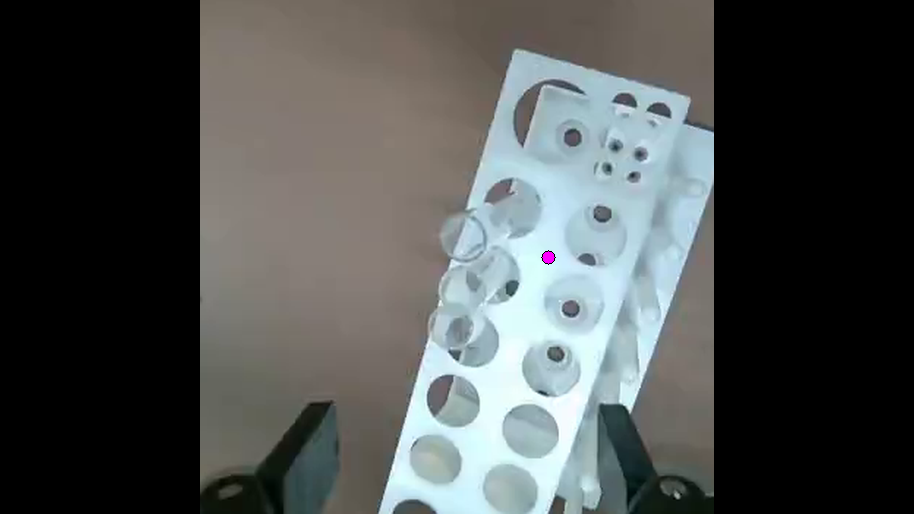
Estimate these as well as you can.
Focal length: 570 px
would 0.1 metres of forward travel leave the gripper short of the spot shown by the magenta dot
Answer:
no
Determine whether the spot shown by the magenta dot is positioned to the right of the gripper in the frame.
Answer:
yes
